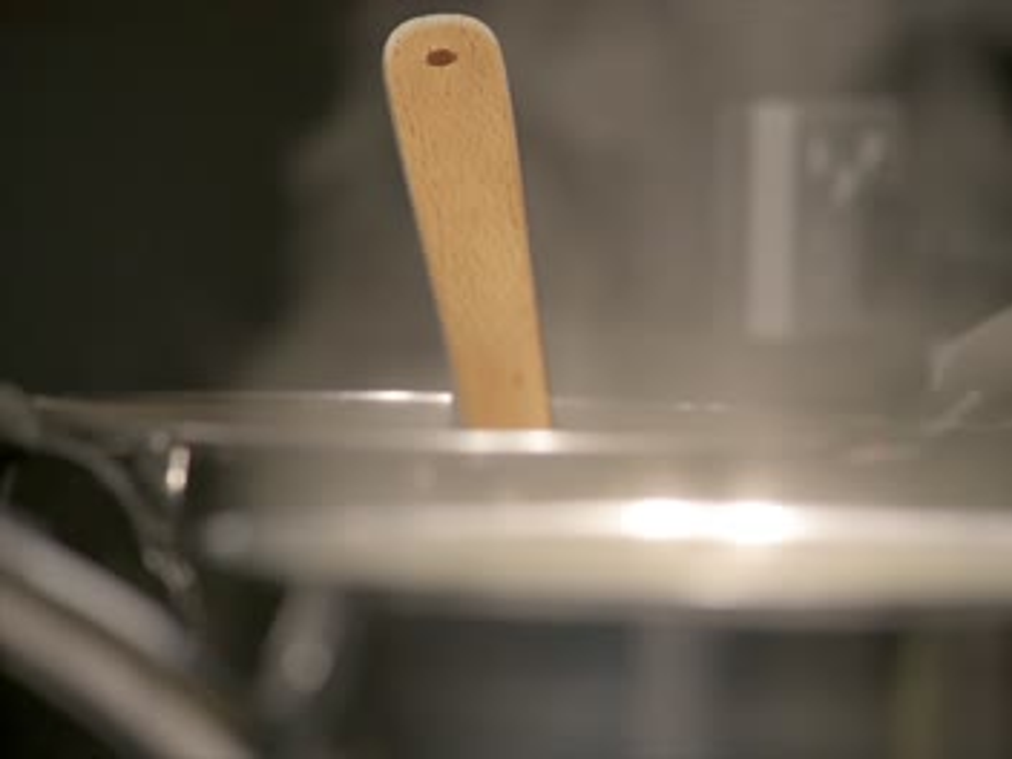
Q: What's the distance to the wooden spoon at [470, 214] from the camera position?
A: 0.831m
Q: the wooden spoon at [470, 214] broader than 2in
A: no
